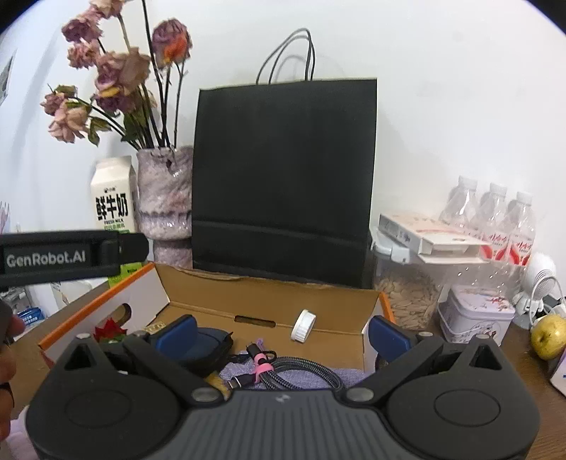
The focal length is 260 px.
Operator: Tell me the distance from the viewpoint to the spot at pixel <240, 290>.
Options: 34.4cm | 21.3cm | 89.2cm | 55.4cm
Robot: 34.4cm
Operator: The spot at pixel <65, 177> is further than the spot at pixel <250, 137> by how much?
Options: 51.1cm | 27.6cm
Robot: 27.6cm
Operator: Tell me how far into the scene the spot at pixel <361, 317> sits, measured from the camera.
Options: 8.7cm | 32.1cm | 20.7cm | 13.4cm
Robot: 32.1cm
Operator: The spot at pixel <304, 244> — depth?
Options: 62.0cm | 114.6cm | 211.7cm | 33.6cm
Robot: 33.6cm
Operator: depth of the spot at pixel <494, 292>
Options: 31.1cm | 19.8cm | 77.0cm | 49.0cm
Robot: 31.1cm
